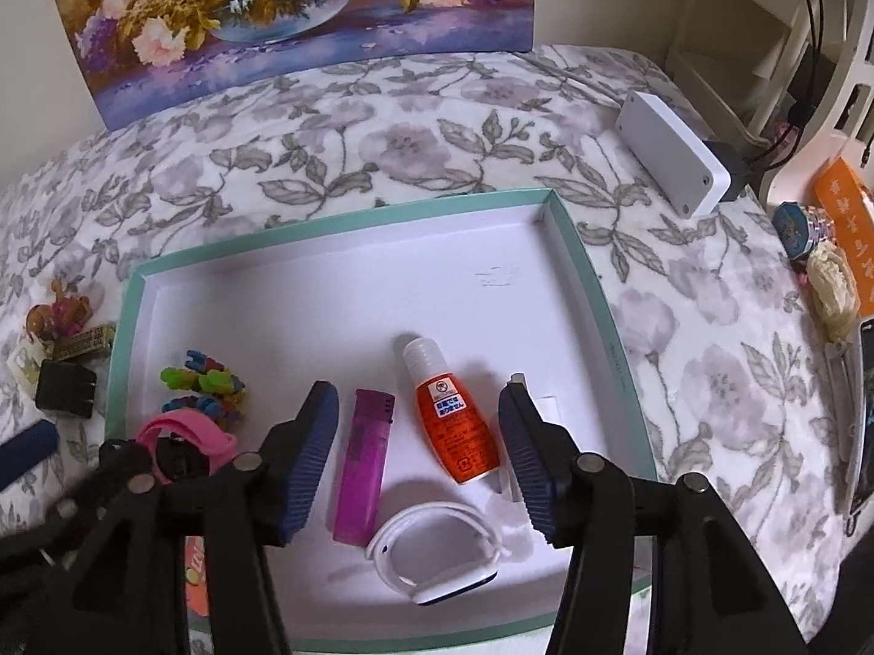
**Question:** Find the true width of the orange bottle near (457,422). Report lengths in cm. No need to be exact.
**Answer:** 3 cm.

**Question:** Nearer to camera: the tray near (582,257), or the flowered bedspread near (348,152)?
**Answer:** The tray.

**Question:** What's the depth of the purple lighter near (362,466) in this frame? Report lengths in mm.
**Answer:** 167 mm.

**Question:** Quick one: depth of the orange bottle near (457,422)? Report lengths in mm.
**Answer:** 165 mm.

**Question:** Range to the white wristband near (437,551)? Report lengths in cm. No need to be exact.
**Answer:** 15 cm.

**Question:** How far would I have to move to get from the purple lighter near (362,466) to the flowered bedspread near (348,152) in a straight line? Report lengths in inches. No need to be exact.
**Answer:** 9 in.

